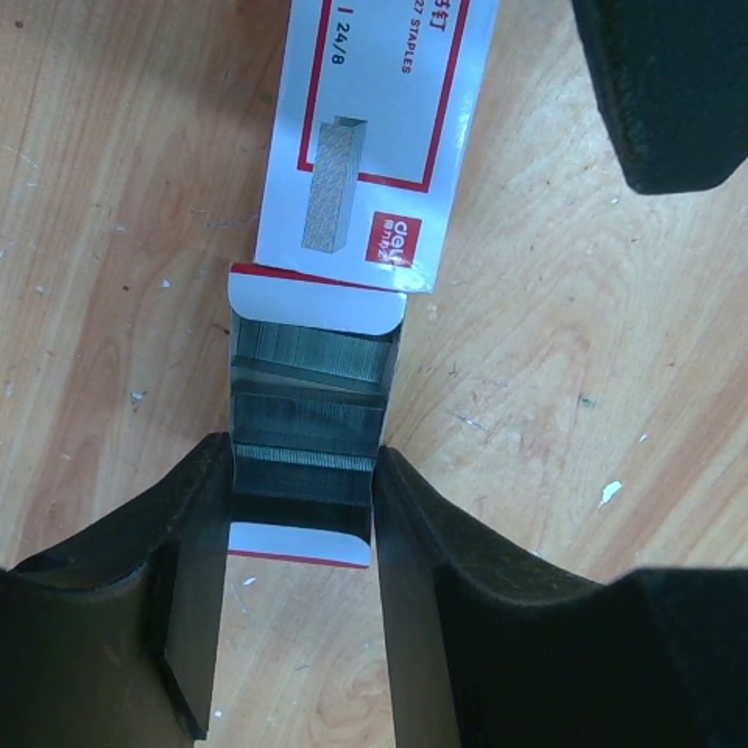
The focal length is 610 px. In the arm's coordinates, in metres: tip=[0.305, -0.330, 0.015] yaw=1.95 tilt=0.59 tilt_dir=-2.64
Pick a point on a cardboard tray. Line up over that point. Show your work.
Cardboard tray: at (298, 541)
Where the gripper would land: (304, 455)
Error right in the image ≈ -0.001 m
Error up in the image ≈ -0.020 m
Image right, in the arm's axes = (cos(yaw), sin(yaw)) = (cos(1.95), sin(1.95)) = (-0.370, 0.929)
Image up, in the arm's axes = (-sin(yaw), cos(yaw)) = (-0.929, -0.370)
Move = error right * image right + error up * image up = -0.001 * (-0.370, 0.929) + (-0.020) * (-0.929, -0.370) = (0.019, 0.006) m
Goal = tip + move = (0.305, -0.330) + (0.019, 0.006) = (0.324, -0.324) m
Distance to move = sqrt(0.019^2 + 0.006^2) = 0.01992 m
Lined up before moving (within 0.02 m)? 0.01992 < 0.02, so yes
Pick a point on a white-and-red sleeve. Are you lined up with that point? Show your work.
White-and-red sleeve: at (368, 141)
Where the gripper would land: (304, 455)
Error right in the image ≈ 0.012 m
Error up in the image ≈ 0.071 m
Image right, in the arm's axes = (cos(yaw), sin(yaw)) = (cos(1.95), sin(1.95)) = (-0.370, 0.929)
Image up, in the arm's axes = (-sin(yaw), cos(yaw)) = (-0.929, -0.370)
Move = error right * image right + error up * image up = 0.012 * (-0.370, 0.929) + 0.071 * (-0.929, -0.370) = (-0.070, -0.015) m
Goal = tip + move = (0.305, -0.330) + (-0.070, -0.015) = (0.235, -0.345) m
Distance to move = sqrt((-0.070)^2 + (-0.015)^2) = 0.072 m
Lined up (within 0.02 m)? 0.072 >= 0.02, so no
